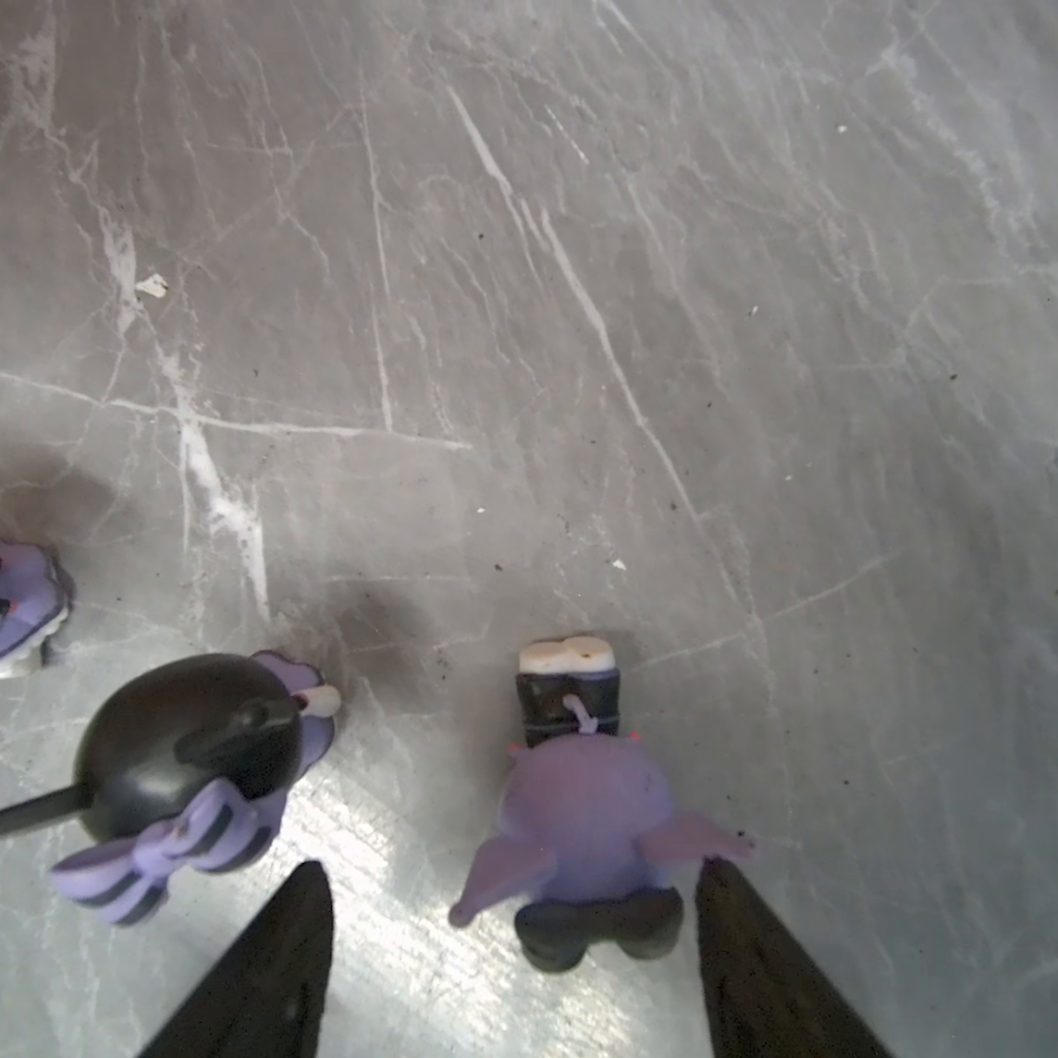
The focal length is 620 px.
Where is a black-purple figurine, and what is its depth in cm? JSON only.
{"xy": [585, 845], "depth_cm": 11.2}
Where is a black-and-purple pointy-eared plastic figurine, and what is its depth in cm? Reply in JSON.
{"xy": [197, 749], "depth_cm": 9.6}
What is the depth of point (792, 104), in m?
0.164
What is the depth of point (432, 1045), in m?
0.143
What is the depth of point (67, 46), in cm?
16.7
